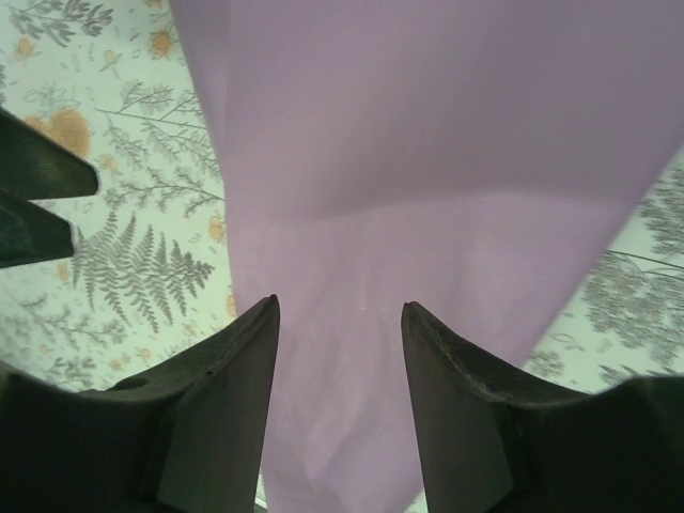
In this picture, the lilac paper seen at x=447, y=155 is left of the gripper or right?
right
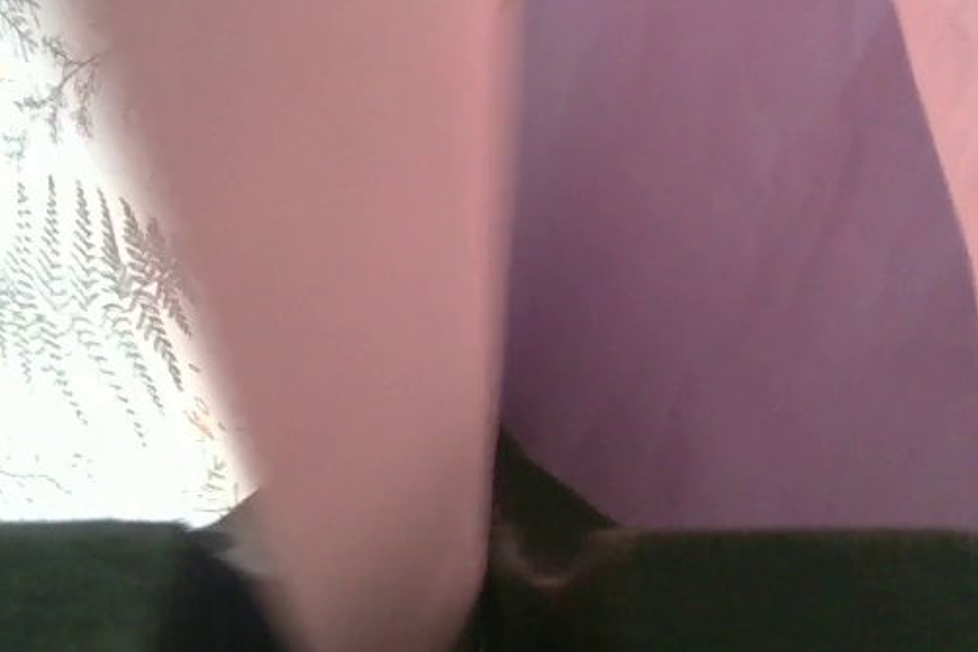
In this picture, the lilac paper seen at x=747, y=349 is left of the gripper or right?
right
